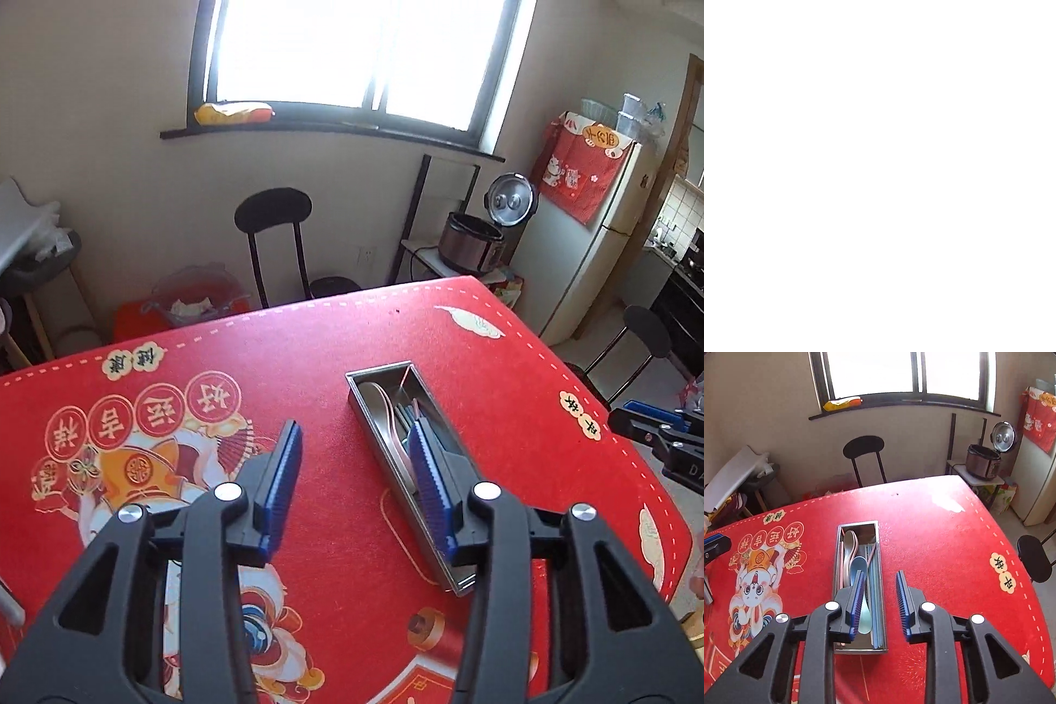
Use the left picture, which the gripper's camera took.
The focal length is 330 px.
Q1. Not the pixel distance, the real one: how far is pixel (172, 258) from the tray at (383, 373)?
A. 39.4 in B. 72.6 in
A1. A. 39.4 in

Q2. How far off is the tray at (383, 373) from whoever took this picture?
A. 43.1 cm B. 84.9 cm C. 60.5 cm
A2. A. 43.1 cm

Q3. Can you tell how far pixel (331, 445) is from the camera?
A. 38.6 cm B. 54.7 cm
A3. A. 38.6 cm

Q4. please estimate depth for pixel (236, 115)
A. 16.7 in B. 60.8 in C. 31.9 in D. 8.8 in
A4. C. 31.9 in

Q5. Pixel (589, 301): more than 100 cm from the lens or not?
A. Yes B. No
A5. A. Yes

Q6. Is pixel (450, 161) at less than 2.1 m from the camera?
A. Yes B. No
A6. A. Yes

